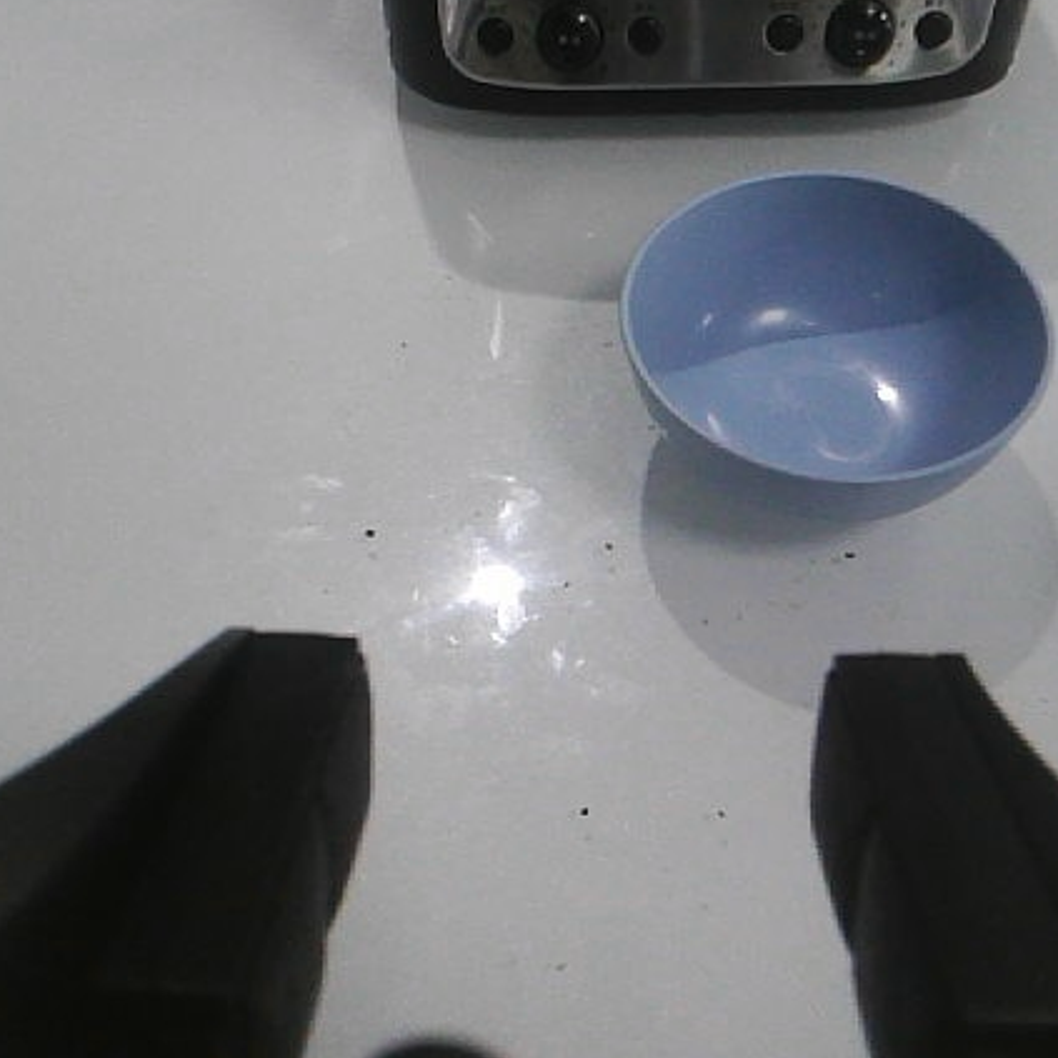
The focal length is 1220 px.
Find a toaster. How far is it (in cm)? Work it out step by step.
Pixel: (526, 6)
Edges: (386, 6), (1026, 6)
Apparent size = 1026 − 386 = 640 px
True size ≈ 25.6 cm
Depth = focal length × true size / apparent size = 1220 × 25.6 / 640 = 48.8 cm
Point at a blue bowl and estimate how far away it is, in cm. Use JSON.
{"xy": [834, 331], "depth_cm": 44.8}
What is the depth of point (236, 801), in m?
0.090
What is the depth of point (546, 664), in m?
0.373
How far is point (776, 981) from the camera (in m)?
0.317
